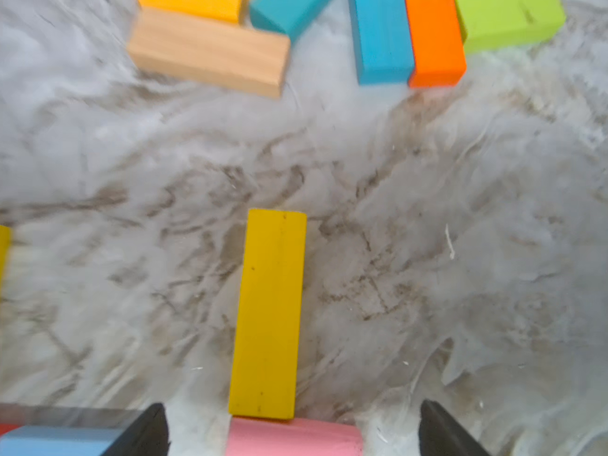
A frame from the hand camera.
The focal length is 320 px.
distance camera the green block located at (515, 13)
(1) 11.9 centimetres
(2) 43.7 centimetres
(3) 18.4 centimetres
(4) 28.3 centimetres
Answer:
3
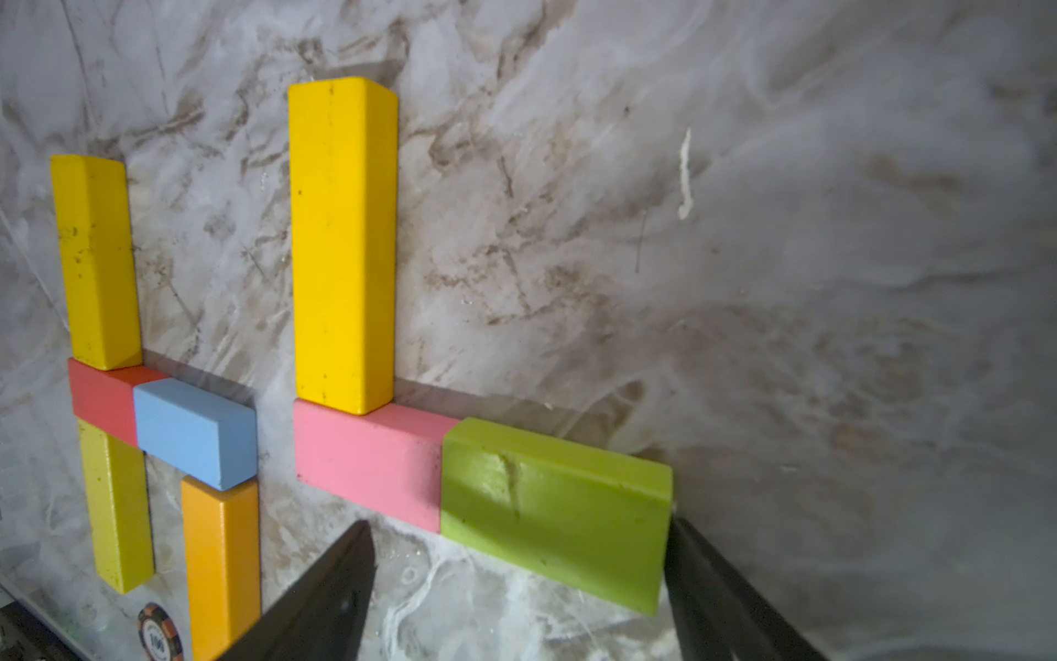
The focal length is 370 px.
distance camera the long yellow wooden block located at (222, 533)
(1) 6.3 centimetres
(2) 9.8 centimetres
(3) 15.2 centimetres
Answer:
3
